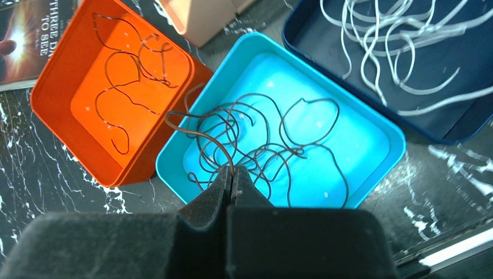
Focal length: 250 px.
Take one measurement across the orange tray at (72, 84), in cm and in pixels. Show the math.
Physical span: about 19.6 cm
Opposite edges: (76, 156), (153, 27)
Apparent span = sqrt((153 - 76)^2 + (156 - 27)^2) = 150 px
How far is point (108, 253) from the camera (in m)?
0.030
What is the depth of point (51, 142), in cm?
39.8
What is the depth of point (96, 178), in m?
0.296
